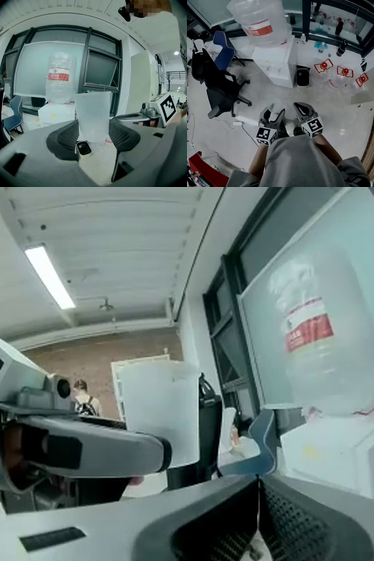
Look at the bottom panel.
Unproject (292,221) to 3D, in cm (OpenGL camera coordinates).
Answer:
(74.5, 128.7, -120.6)

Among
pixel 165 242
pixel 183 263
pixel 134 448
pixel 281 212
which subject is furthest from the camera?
pixel 183 263

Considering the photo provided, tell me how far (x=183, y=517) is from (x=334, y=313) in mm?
473

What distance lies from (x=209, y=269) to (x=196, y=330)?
95.7cm

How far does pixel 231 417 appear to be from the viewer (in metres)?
1.745

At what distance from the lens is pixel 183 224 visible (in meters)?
2.048

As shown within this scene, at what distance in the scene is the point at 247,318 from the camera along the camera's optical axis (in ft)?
6.752

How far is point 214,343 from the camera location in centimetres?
308.5

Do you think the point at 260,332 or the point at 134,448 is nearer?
the point at 134,448

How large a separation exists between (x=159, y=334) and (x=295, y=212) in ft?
10.785

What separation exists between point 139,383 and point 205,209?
2.290m

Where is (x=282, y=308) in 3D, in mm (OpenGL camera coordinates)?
(249, 186, -474)

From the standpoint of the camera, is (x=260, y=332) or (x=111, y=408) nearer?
(x=260, y=332)

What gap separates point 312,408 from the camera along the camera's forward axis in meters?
0.453

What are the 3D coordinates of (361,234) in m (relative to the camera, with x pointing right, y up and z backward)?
(0.846, 0.798, -0.632)

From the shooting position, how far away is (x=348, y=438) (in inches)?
11.47

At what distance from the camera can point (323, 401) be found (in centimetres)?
40.4

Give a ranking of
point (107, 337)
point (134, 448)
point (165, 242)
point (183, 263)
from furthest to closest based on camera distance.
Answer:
point (107, 337) > point (183, 263) > point (165, 242) > point (134, 448)

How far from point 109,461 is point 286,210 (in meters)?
2.023

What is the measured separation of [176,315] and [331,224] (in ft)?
11.296

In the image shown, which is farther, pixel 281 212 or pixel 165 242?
pixel 165 242

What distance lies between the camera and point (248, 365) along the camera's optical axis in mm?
2046

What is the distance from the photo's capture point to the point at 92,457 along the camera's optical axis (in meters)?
0.118
